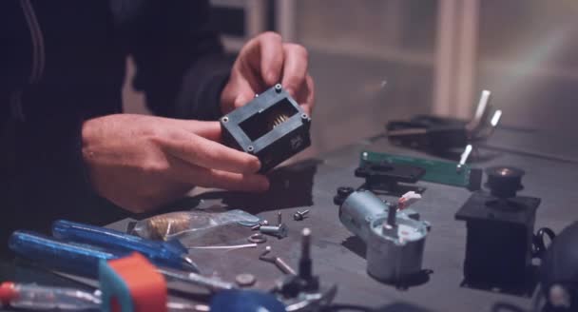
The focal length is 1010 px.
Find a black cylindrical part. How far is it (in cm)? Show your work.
Location: (504, 181)
Edges: (488, 181), (521, 181)
Apparent size = 521 - 488 = 33 px
Real size ≈ 2.6 cm
Distance from the camera = focal length × real size / apparent size = 1010 × 2.6 / 33 = 79.6 cm
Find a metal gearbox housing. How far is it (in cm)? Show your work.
Location: (381, 239)
Edges: (342, 189), (418, 272)
Apparent size = √((418 - 342)² + (272 - 189)²) = 113 px
Real size ≈ 8.8 cm
Distance from the camera = focal length × real size / apparent size = 1010 × 8.8 / 113 = 78.7 cm
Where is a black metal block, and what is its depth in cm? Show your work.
Location: (498, 239)
Edges: (496, 286), (500, 197)
Apparent size = √((500 - 496)² + (286 - 197)²) = 89 px
Real size ≈ 7.0 cm
Distance from the camera = focal length × real size / apparent size = 1010 × 7.0 / 89 = 79.4 cm
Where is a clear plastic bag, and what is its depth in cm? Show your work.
Location: (190, 223)
Edges: (132, 230), (258, 217)
Apparent size = √((258 - 132)² + (230 - 217)²) = 127 px
Real size ≈ 11.0 cm
Distance from the camera = focal length × real size / apparent size = 1010 × 11.0 / 127 = 87.5 cm
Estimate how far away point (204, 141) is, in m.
0.952
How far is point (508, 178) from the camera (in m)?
0.798
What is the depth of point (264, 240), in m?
0.870
